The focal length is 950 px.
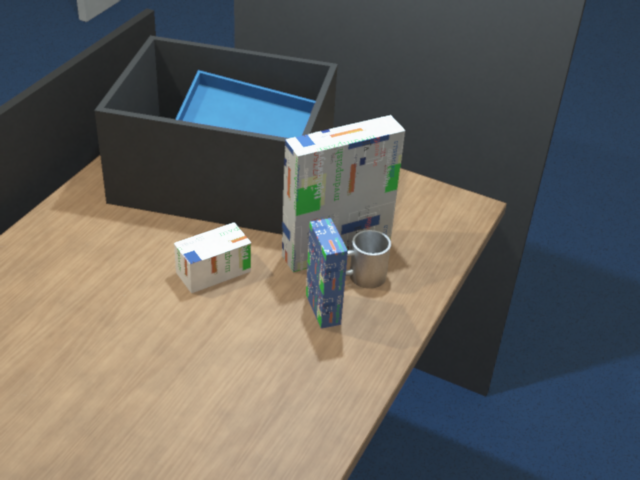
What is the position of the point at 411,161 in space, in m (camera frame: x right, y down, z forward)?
(0.230, -0.197, 2.374)

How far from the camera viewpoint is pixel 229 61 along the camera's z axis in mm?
1961

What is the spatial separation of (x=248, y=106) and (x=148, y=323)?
0.549 metres

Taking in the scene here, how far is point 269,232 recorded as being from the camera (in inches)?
72.81

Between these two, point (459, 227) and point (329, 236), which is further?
point (459, 227)

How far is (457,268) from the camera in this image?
5.894 feet

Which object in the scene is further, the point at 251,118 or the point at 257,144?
the point at 251,118

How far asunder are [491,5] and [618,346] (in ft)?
4.371

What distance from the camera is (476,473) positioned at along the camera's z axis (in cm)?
252.9

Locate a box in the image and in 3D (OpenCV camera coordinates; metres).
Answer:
(340,183), at (0.036, -0.100, 1.676)

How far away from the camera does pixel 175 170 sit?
180.1 cm

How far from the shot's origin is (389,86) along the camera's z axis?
227.6 cm

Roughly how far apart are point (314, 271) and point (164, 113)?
0.649m

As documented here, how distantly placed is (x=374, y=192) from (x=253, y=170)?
0.230 meters

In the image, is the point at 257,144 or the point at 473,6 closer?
the point at 257,144

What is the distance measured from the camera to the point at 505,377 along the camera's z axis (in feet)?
9.172

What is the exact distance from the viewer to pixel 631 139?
3807 millimetres

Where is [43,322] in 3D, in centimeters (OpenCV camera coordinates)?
(-47.8, 14.3, 163.5)
